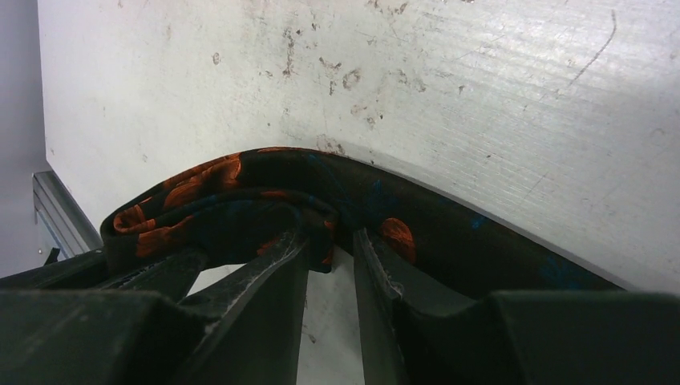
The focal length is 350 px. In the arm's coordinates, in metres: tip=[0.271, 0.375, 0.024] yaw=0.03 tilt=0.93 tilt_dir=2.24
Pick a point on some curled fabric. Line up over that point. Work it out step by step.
Curled fabric: pixel (261, 192)
Spot straight below the gripper: (330, 234)
Gap right in the picture ≈ -0.024 m
Gap up in the picture ≈ 0.018 m
Picture right, in the arm's axes = (cos(yaw), sin(yaw)) = (cos(0.03), sin(0.03)) = (1.000, 0.030)
Picture up, in the arm's axes = (-sin(yaw), cos(yaw)) = (-0.030, 1.000)
Move = gap right · picture right + gap up · picture up = -0.024 · (1.000, 0.030) + 0.018 · (-0.030, 1.000) = (-0.025, 0.017) m
New position = tip + move = (0.271, 0.375) + (-0.025, 0.017) = (0.246, 0.392) m
Length of the move = √((-0.025)² + 0.017²) = 0.030 m
Already lined up (within 0.02 m)? 0.030 ≥ 0.02, so no
